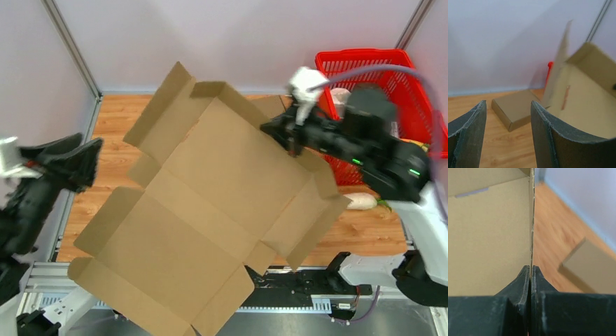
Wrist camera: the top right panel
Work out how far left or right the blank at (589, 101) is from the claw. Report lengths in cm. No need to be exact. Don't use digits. right: seventeen centimetres
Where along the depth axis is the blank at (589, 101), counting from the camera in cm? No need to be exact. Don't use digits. thirty-two centimetres
